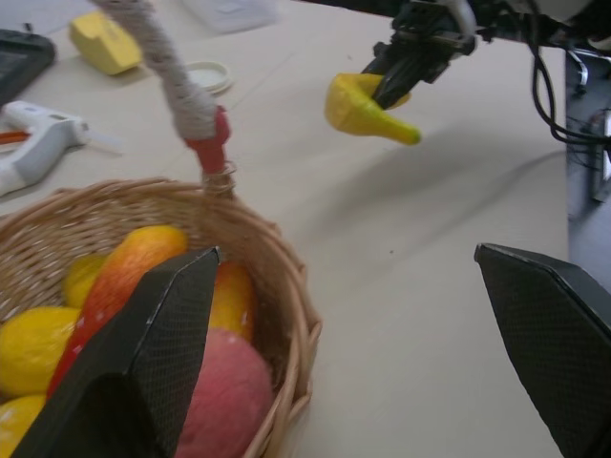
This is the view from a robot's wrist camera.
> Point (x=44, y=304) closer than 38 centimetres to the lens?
yes
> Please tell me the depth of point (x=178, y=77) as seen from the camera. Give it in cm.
Around 15.3 centimetres.
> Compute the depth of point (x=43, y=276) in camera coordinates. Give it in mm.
230 millimetres.
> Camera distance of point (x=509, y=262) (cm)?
I'd say 8.7 centimetres.
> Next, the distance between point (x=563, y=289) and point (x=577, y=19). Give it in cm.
They're about 32.1 centimetres apart.
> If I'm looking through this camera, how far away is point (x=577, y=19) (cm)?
The camera is 28.5 centimetres from point (x=577, y=19).
